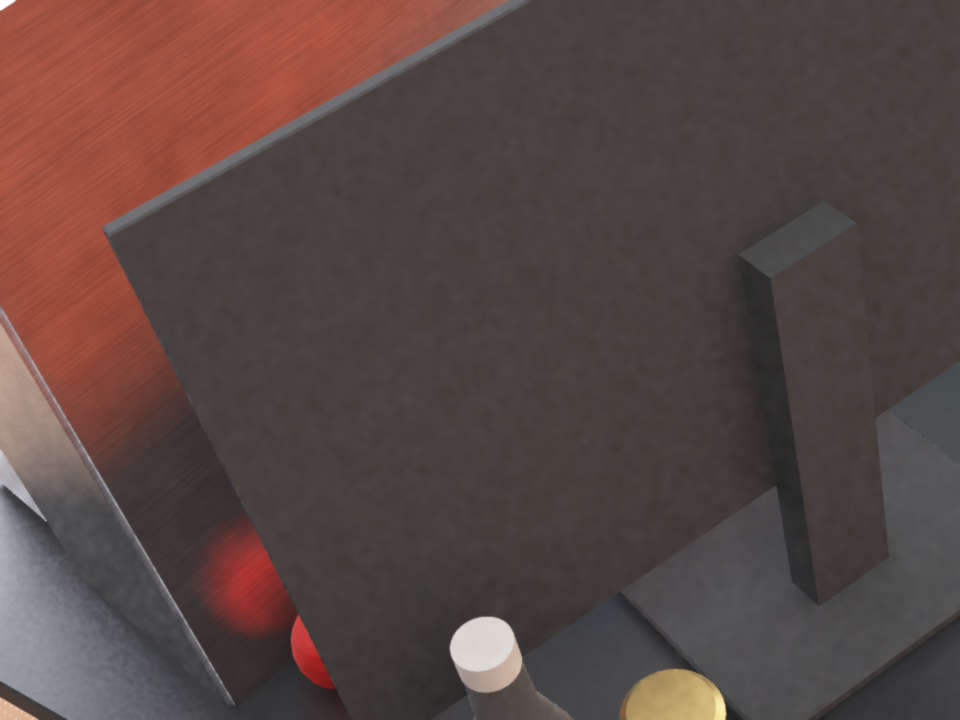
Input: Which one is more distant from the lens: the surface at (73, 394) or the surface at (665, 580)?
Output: surface at (665, 580)
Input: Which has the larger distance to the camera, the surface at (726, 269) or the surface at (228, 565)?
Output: surface at (228, 565)
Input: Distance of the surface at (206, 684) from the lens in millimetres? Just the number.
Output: 1063
